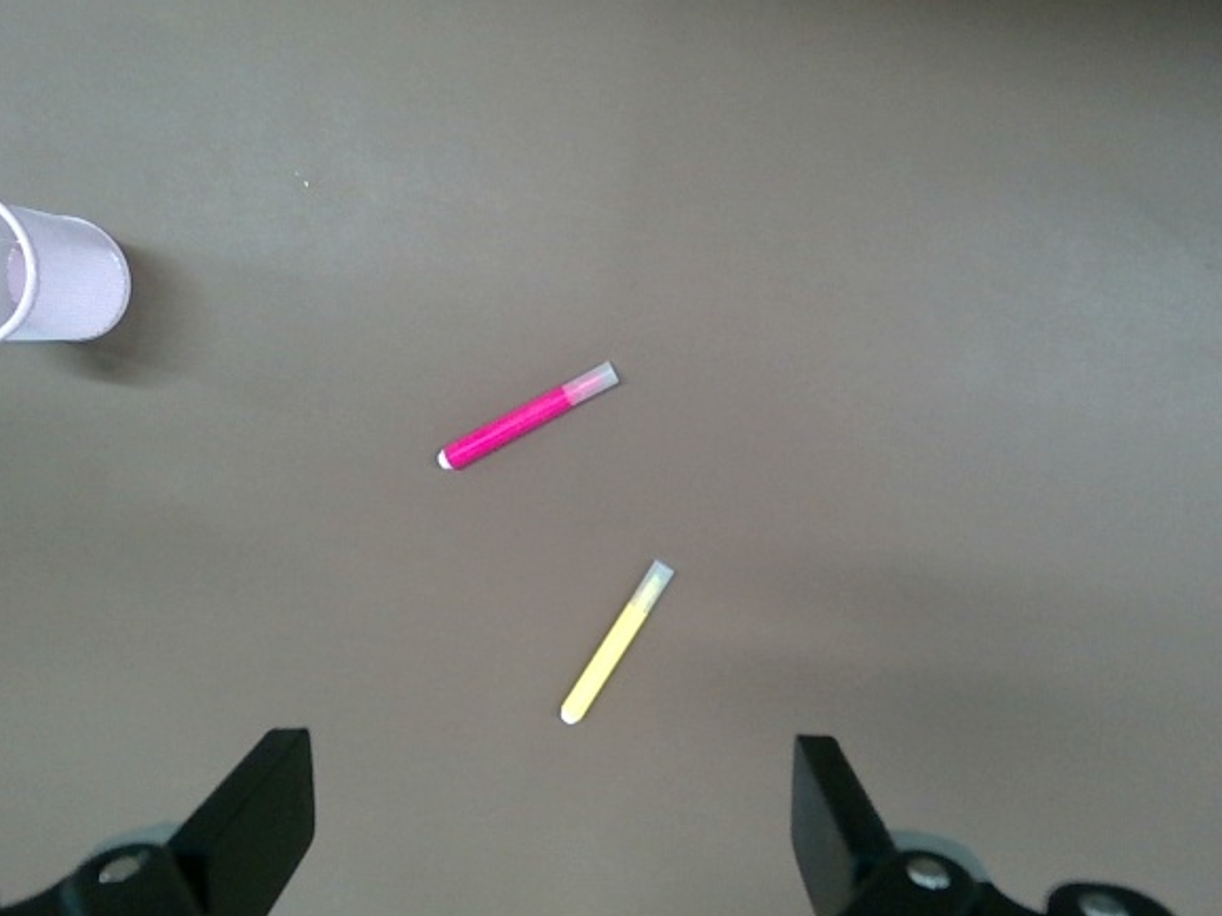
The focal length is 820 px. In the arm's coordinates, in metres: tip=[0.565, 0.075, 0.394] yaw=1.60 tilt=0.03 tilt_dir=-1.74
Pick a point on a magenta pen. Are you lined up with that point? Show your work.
Magenta pen: at (530, 421)
Where the gripper would land: (609, 476)
Gap right in the image ≈ -0.052 m
Gap up in the image ≈ 0.040 m
Image right, in the arm's axes = (cos(yaw), sin(yaw)) = (cos(1.60), sin(1.60)) = (-0.029, 1.000)
Image up, in the arm's axes = (-sin(yaw), cos(yaw)) = (-1.000, -0.029)
Move = gap right * image right + gap up * image up = -0.052 * (-0.029, 1.000) + 0.040 * (-1.000, -0.029) = (-0.038, -0.053) m
Goal = tip + move = (0.565, 0.075) + (-0.038, -0.053) = (0.527, 0.022) m
Distance to move = sqrt((-0.038)^2 + (-0.053)^2) = 0.065 m
Lined up (within 0.02 m)? 0.065 >= 0.02, so no
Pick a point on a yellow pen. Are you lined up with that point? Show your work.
Yellow pen: at (615, 646)
Where the gripper would land: (609, 476)
Gap right in the image ≈ 0.001 m
Gap up in the image ≈ -0.120 m
Image right, in the arm's axes = (cos(yaw), sin(yaw)) = (cos(1.60), sin(1.60)) = (-0.029, 1.000)
Image up, in the arm's axes = (-sin(yaw), cos(yaw)) = (-1.000, -0.029)
Move = gap right * image right + gap up * image up = 0.001 * (-0.029, 1.000) + (-0.120) * (-1.000, -0.029) = (0.120, 0.004) m
Goal = tip + move = (0.565, 0.075) + (0.120, 0.004) = (0.685, 0.079) m
Distance to move = sqrt(0.120^2 + 0.004^2) = 0.120 m
Lined up (within 0.02 m)? 0.120 >= 0.02, so no
